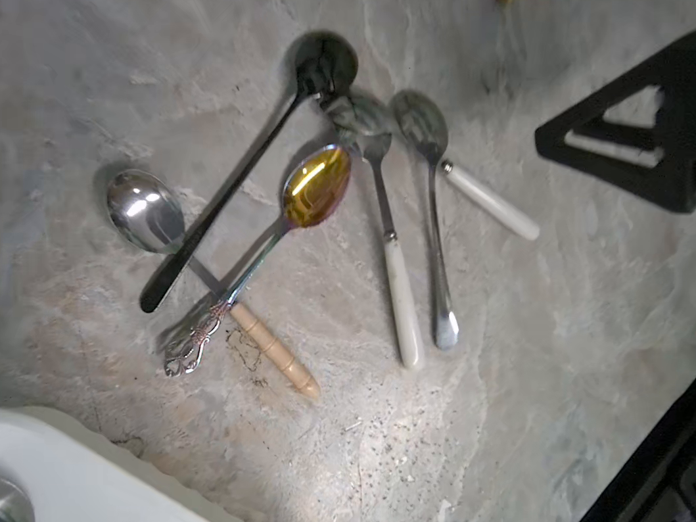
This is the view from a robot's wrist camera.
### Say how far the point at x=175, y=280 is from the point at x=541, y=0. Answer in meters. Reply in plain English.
It's about 0.331 m.

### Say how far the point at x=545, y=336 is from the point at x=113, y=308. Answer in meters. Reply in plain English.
It's about 0.300 m.

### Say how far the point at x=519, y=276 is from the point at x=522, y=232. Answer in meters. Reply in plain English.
It's about 0.030 m.

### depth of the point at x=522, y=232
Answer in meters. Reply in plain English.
0.338 m or so.

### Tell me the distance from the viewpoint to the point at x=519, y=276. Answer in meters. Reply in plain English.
About 0.339 m.

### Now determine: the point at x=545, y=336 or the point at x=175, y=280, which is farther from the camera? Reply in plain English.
The more distant is the point at x=545, y=336.

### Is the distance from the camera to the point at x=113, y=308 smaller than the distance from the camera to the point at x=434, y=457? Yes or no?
yes

